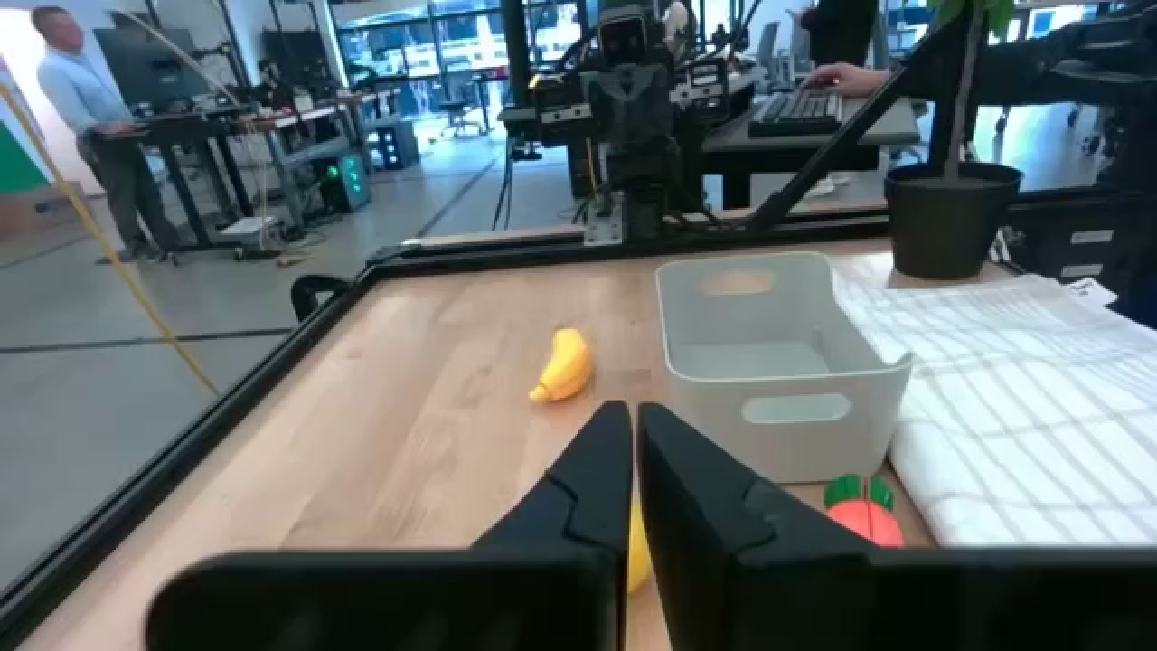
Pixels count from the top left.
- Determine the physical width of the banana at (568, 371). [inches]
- 1.4 inches
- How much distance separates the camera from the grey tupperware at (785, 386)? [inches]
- 12.2 inches
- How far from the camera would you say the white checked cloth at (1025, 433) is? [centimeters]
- 34.6 centimeters
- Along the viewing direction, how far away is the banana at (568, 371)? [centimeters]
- 46.2 centimeters
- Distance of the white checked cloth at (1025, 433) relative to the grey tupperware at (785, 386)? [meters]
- 0.165 meters
